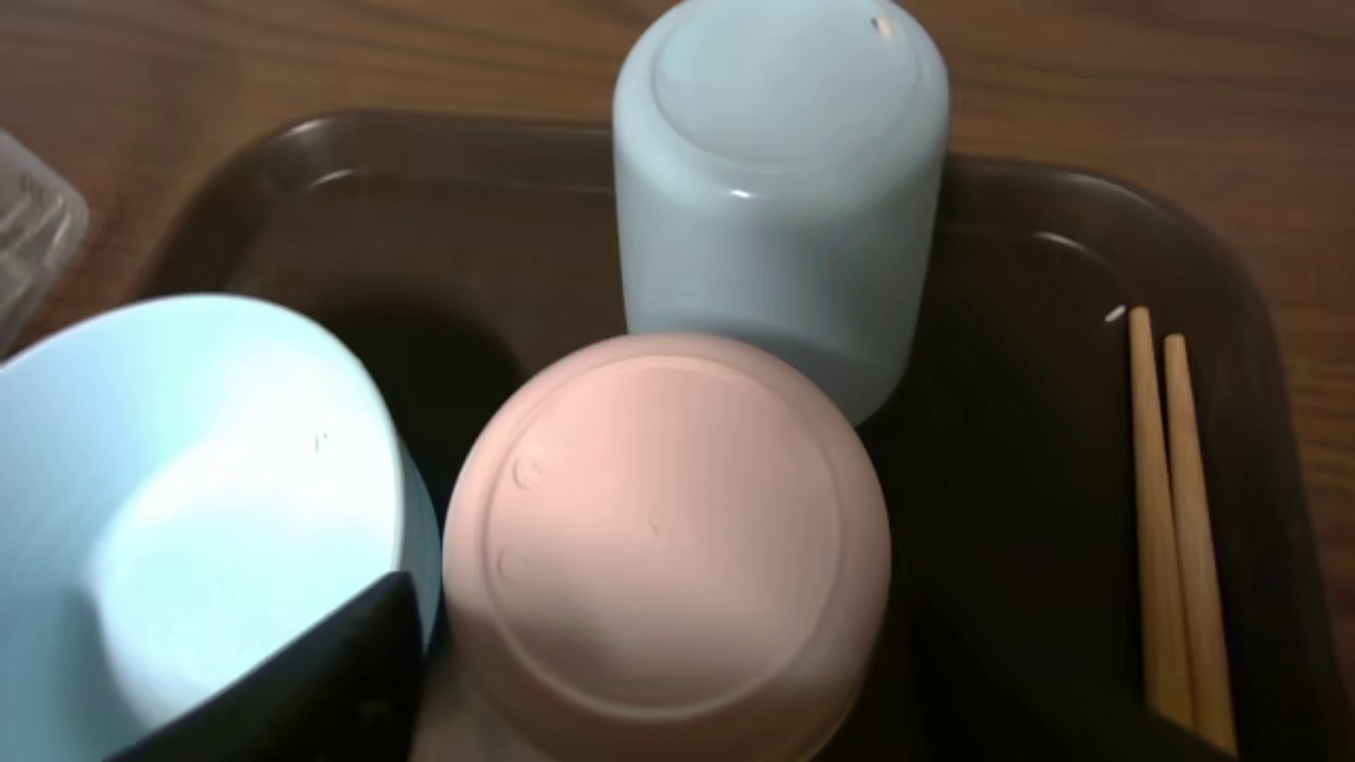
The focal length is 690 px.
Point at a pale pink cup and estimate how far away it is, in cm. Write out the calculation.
Position in the image: (665, 549)
Opposite edges: (445, 545), (888, 549)
Apparent size = √((888 − 445)² + (549 − 545)²) = 443 px
Actual size ≈ 5.4 cm
Depth = focal length × actual size ÷ apparent size = 690 × 5.4 ÷ 443 = 8.4 cm
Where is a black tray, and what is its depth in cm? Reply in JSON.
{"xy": [420, 225], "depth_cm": 21.7}
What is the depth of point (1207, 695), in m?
0.133
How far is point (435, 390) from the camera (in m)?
0.190
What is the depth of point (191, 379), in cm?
16.8
